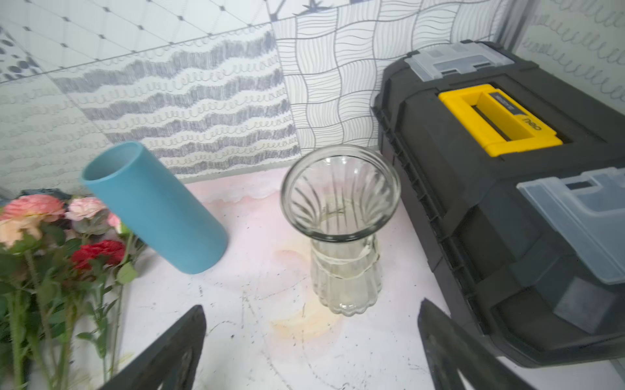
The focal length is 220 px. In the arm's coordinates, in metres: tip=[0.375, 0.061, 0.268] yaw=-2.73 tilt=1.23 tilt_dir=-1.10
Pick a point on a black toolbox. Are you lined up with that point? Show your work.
Black toolbox: at (526, 297)
Spot straight below the gripper: (341, 379)
Offset right in the picture ≈ 0.149 m
Offset up in the picture ≈ 0.031 m
Picture right, in the arm's axes = (cos(yaw), sin(yaw)) = (cos(-2.73), sin(-2.73)) = (-0.916, -0.400)
Picture up, in the arm's axes = (-sin(yaw), cos(yaw)) = (0.400, -0.916)
Move = offset right * picture right + offset up * picture up = 0.149 * (-0.916, -0.400) + 0.031 * (0.400, -0.916) = (-0.124, -0.088) m
New position = tip + move = (0.375, 0.061) + (-0.124, -0.088) = (0.251, -0.027) m
Length of the move = sqrt((-0.124)^2 + (-0.088)^2) = 0.152 m
Lined up (within 0.02 m)? 0.152 >= 0.02, so no
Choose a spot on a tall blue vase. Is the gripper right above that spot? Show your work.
Tall blue vase: at (127, 177)
Spot straight below the gripper: (341, 379)
Offset right in the picture ≈ -0.217 m
Offset up in the picture ≈ 0.149 m
Picture right, in the arm's axes = (cos(yaw), sin(yaw)) = (cos(-2.73), sin(-2.73)) = (-0.916, -0.400)
Picture up, in the arm's axes = (-sin(yaw), cos(yaw)) = (0.400, -0.916)
Move = offset right * picture right + offset up * picture up = -0.217 * (-0.916, -0.400) + 0.149 * (0.400, -0.916) = (0.258, -0.050) m
New position = tip + move = (0.375, 0.061) + (0.258, -0.050) = (0.633, 0.011) m
Length of the move = sqrt(0.258^2 + (-0.050)^2) = 0.263 m
Lined up (within 0.02 m)? 0.263 >= 0.02, so no
